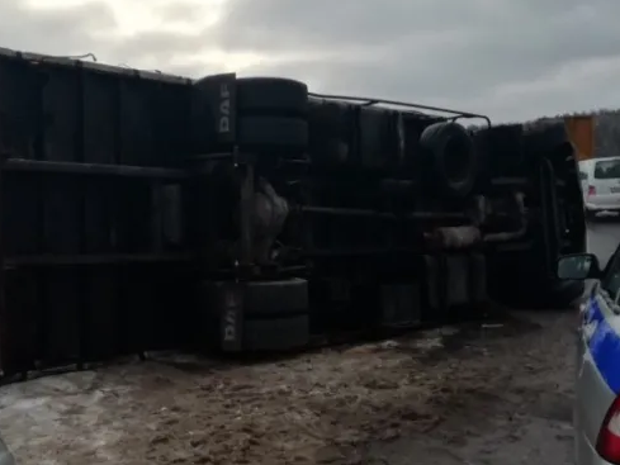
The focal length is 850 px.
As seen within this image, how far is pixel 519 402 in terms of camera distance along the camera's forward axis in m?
6.69

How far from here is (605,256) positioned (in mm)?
15975

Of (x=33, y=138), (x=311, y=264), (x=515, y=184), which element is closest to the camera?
(x=33, y=138)

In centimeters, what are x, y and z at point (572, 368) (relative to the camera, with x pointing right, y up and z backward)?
(236, -123, -793)

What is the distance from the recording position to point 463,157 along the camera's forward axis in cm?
1059

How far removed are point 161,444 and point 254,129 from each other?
3531 mm

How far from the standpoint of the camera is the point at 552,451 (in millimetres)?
5434

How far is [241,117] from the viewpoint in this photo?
26.3 feet

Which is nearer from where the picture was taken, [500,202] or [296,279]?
[296,279]

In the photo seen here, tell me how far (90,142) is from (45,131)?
1.55 feet

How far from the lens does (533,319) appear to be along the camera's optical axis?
1110 centimetres

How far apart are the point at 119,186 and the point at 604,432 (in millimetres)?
5828

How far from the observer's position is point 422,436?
5.75 m

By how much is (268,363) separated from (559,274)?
370 cm

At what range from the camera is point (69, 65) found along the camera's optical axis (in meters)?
7.25

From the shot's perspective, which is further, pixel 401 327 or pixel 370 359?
pixel 401 327

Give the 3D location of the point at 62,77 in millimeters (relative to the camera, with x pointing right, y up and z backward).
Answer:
(-2165, 1359, -7269)

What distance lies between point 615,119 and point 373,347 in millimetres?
43098

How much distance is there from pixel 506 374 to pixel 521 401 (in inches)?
36.6

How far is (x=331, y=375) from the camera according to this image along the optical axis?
7.34 meters

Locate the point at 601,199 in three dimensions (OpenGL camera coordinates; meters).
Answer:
(7.01, 0.79, -21.26)

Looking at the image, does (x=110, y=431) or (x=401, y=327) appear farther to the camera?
(x=401, y=327)

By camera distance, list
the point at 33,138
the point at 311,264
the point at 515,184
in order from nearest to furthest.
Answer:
the point at 33,138
the point at 311,264
the point at 515,184
